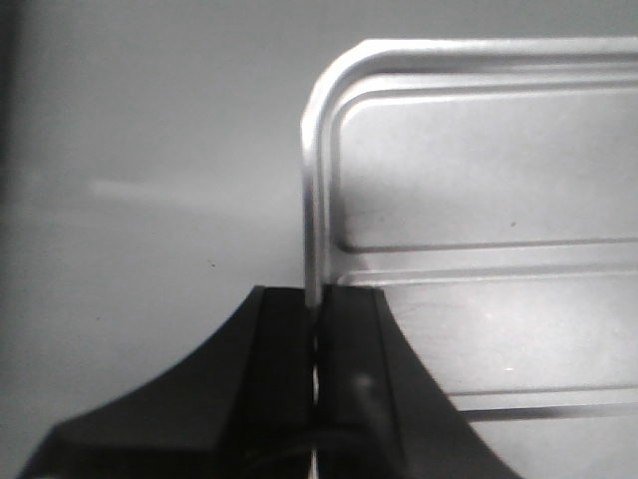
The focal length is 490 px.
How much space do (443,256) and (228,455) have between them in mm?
89

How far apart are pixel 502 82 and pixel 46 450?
0.400 feet

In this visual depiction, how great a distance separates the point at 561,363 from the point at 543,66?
8.2cm

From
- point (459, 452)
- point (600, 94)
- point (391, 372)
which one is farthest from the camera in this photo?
point (600, 94)

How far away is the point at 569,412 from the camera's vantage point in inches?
5.73

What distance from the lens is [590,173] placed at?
0.131m

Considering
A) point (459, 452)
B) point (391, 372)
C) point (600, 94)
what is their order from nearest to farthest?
point (459, 452), point (391, 372), point (600, 94)

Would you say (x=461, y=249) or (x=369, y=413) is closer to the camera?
(x=369, y=413)

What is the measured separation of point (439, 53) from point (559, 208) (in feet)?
0.173

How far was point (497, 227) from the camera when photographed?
134 millimetres

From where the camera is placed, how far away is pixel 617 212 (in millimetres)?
134

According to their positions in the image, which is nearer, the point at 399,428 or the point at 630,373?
the point at 399,428

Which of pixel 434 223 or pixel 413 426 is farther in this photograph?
pixel 434 223

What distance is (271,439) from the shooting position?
0.250ft

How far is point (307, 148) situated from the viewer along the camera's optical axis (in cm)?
12.2

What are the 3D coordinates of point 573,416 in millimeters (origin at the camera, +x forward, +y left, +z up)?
(146, -78, -59)

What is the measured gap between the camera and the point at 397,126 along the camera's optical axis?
0.127 metres

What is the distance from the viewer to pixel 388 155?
12.8 centimetres

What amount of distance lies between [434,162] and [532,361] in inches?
2.53

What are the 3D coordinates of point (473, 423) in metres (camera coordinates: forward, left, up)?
(0.143, -0.048, -0.059)

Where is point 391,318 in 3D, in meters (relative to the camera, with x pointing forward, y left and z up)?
(0.102, -0.017, -0.021)

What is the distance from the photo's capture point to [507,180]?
0.131 m
